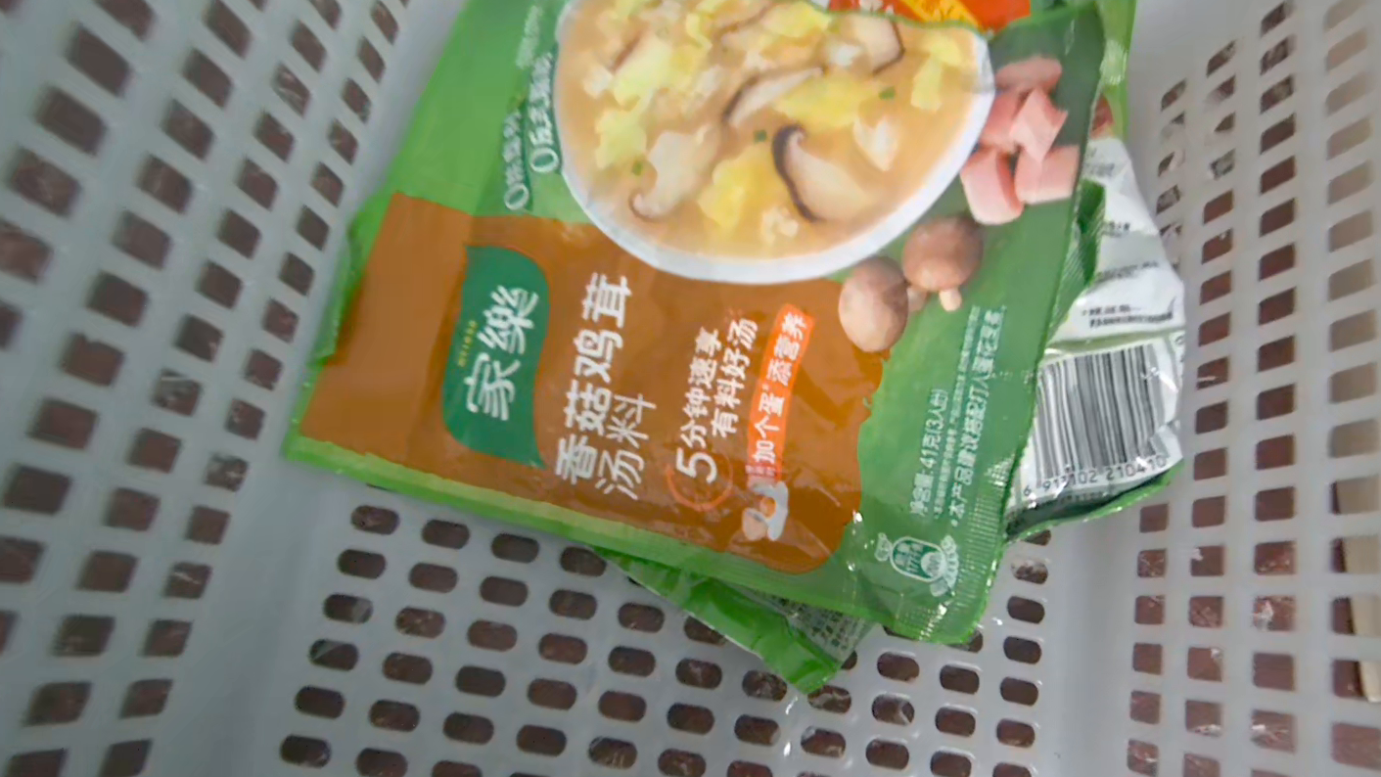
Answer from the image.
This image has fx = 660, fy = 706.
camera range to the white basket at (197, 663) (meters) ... 0.13
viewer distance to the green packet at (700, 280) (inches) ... 5
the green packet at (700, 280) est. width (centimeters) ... 15
